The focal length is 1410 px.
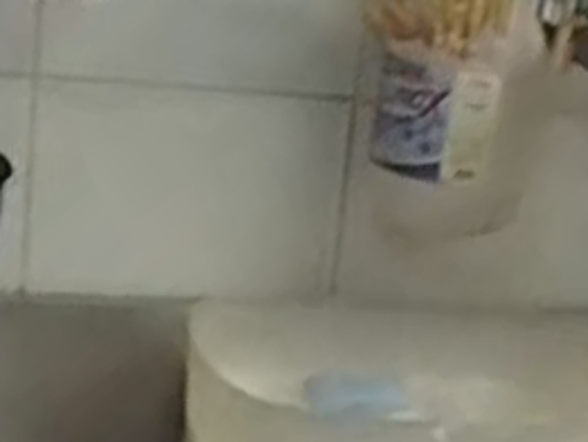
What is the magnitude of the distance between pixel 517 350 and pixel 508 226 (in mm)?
113

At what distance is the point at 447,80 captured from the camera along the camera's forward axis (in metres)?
1.182

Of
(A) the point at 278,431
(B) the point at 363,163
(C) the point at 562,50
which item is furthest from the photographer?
(B) the point at 363,163

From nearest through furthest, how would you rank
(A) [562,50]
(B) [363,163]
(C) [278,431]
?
(C) [278,431]
(A) [562,50]
(B) [363,163]

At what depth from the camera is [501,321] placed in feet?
4.059

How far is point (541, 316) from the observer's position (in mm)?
1210

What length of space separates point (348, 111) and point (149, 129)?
0.623 ft

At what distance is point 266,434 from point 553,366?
0.289 m

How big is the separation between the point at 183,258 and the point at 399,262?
0.712 feet

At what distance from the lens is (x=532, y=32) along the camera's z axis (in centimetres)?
121.6

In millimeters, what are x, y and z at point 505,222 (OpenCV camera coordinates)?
(182, 1, 1211)

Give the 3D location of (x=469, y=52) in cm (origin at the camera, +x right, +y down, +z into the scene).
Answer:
(14.6, -14.0, 117.4)

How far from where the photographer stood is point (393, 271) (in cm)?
129.9

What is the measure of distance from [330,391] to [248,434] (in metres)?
0.296

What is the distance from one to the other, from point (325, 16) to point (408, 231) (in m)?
0.206

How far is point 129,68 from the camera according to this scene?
131.2 centimetres

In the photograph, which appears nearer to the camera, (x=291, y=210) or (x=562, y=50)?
(x=562, y=50)

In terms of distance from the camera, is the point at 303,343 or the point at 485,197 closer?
the point at 485,197

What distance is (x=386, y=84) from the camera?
1217mm

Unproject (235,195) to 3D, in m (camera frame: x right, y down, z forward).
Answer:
(-0.055, -0.024, 1.335)

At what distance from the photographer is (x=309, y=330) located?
135.3cm

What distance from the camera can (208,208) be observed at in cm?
134.4

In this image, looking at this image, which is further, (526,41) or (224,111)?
(224,111)
